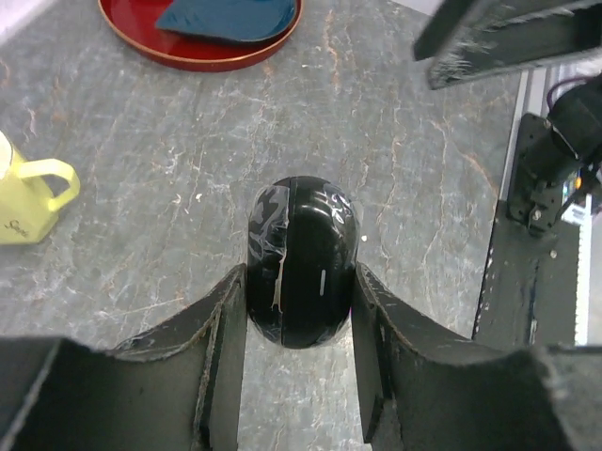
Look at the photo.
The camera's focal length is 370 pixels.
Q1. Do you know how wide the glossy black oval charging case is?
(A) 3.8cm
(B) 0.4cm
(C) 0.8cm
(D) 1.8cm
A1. (A) 3.8cm

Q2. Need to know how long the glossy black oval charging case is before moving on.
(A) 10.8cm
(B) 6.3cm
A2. (B) 6.3cm

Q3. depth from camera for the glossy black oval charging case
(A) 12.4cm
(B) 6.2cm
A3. (A) 12.4cm

